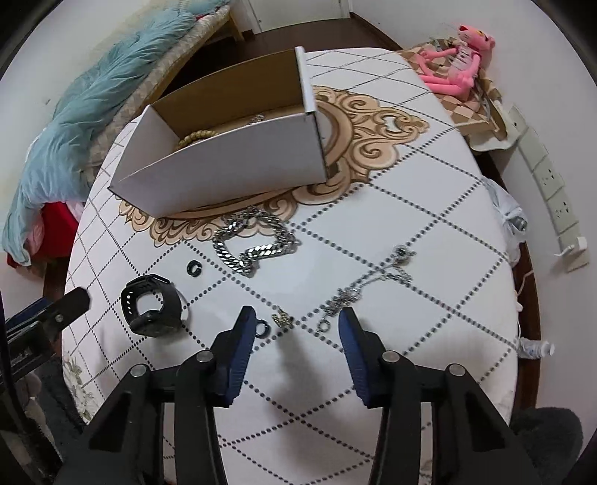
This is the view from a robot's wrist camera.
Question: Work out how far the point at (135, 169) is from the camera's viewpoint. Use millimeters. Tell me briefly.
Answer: Along the camera's viewing axis, the point at (135, 169) is 172 mm out.

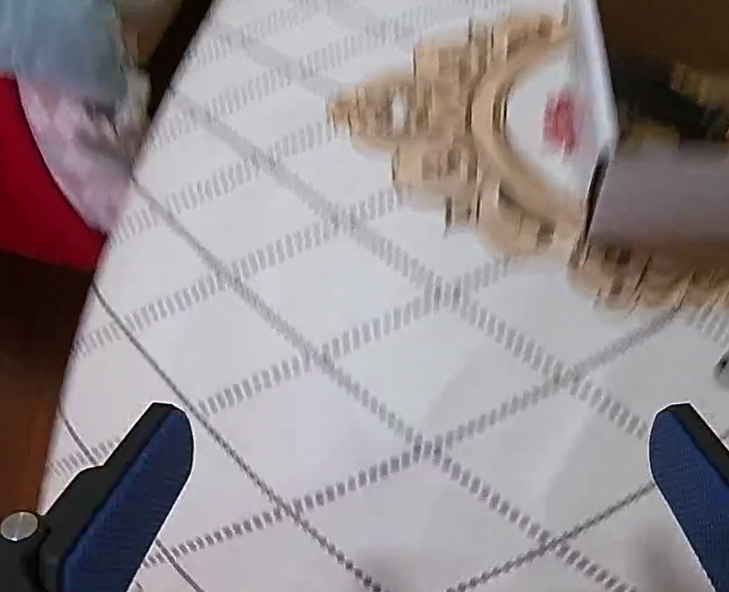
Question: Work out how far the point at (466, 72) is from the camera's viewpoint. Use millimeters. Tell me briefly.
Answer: Along the camera's viewing axis, the point at (466, 72) is 289 mm out.

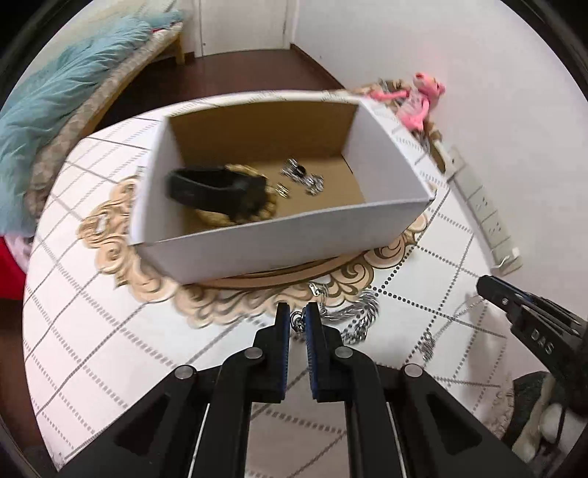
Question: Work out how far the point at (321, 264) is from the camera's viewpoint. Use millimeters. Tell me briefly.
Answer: Along the camera's viewing axis, the point at (321, 264) is 174 mm out.

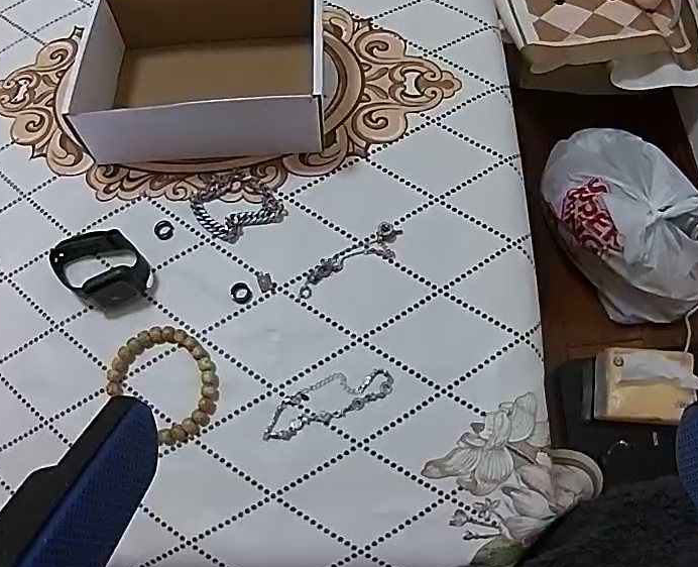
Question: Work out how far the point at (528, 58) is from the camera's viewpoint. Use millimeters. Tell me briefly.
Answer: Along the camera's viewing axis, the point at (528, 58) is 779 mm out.

